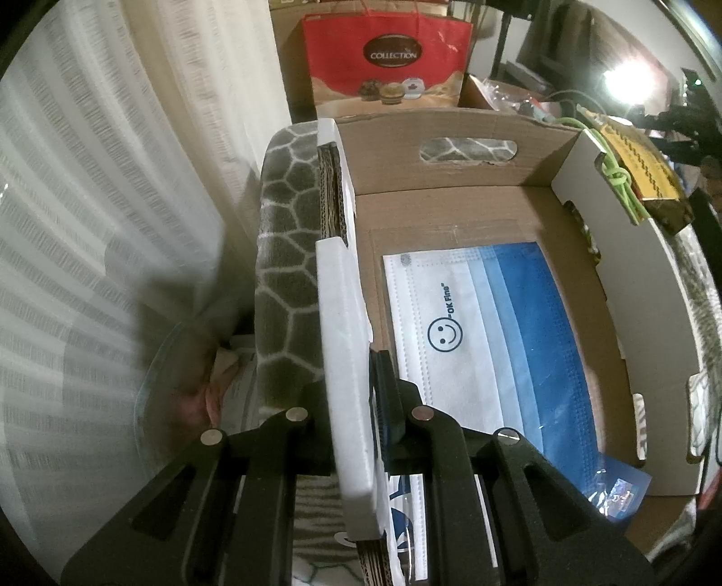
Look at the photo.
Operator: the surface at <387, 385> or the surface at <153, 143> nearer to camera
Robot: The surface at <387, 385> is the nearer one.
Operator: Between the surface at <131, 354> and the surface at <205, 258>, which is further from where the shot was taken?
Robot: The surface at <205, 258> is further away.
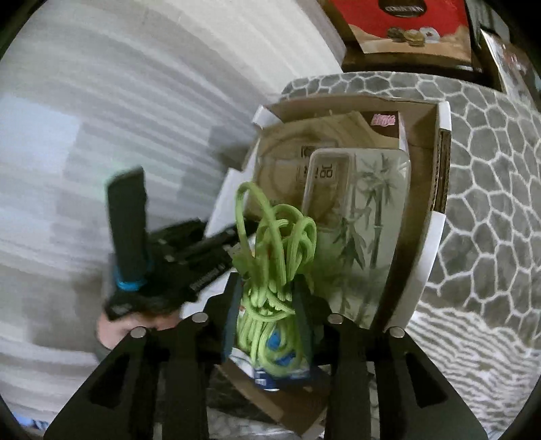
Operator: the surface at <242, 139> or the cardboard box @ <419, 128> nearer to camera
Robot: The cardboard box @ <419, 128> is the nearer one.
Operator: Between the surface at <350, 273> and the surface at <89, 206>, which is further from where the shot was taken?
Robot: The surface at <89, 206> is further away.
